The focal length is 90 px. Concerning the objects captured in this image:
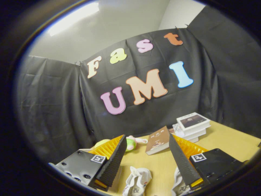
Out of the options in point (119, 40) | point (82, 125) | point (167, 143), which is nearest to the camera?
point (167, 143)

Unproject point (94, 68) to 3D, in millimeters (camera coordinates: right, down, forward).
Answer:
(-561, -495, 1189)

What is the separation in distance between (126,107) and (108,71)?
571 mm

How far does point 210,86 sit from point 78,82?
5.626 feet

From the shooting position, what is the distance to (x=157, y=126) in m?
0.904

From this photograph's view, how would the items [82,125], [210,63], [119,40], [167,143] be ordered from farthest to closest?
[119,40], [82,125], [210,63], [167,143]

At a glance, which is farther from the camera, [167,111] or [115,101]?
[115,101]

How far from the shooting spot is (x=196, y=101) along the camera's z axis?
0.701 metres

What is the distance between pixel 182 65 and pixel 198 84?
0.951ft

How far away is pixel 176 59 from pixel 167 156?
104.0 cm

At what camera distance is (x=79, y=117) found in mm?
1010

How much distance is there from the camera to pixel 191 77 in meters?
0.750

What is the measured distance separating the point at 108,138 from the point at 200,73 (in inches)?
54.98

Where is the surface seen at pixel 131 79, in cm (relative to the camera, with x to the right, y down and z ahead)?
(0.5, -23.4, 99.4)

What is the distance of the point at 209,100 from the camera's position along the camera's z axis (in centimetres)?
65.5

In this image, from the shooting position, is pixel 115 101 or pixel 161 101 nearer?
pixel 161 101

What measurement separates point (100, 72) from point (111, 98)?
452 millimetres

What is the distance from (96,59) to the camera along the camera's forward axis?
1195mm

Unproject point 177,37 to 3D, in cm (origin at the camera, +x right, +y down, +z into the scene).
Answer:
(55.7, -96.0, 80.9)

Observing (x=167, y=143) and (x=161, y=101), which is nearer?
(x=167, y=143)

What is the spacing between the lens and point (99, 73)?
114.6cm

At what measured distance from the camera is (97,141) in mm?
1039

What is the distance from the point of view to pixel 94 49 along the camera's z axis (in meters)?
1.260
